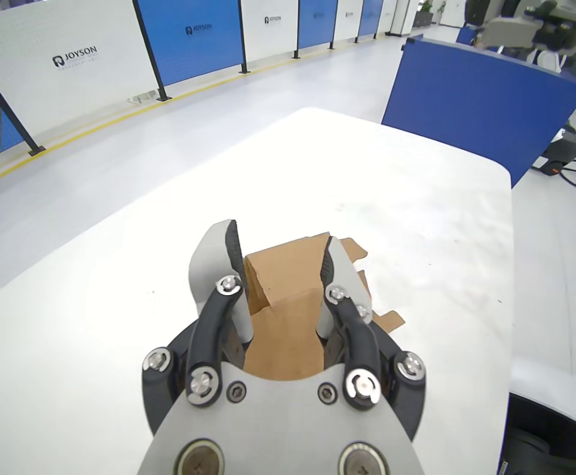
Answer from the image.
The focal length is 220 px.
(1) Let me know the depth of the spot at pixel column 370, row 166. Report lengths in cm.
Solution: Approximately 47.4 cm
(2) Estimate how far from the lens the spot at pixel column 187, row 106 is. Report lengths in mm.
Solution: Approximately 2333 mm
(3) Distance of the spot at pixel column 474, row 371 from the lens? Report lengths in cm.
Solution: Approximately 21.9 cm
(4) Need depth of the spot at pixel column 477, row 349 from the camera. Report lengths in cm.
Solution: Approximately 23.3 cm
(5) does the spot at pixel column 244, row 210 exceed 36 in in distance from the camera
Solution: No
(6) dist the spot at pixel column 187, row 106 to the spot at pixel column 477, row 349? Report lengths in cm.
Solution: Approximately 295.2 cm
